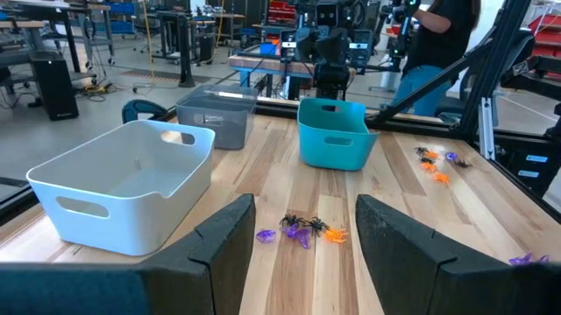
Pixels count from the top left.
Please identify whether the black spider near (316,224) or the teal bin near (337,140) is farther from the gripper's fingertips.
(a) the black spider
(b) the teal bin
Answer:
(b) the teal bin
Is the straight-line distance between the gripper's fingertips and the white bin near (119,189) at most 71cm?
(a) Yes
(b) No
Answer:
(a) Yes
